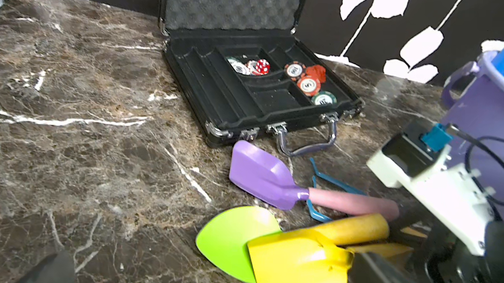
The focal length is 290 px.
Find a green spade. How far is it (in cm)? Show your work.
Location: (245, 222)
Edge pixels: (221, 269), (251, 206)
Span in the image = sqrt((251 - 221)^2 + (269 - 206)^2) = 70 px
Real span ≈ 6.6 cm
Depth = focal length * real span / span in the image = 290 * 6.6 / 70 = 27.3 cm
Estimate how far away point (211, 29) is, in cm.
51.8
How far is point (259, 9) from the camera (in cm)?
54.5
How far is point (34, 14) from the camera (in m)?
0.49
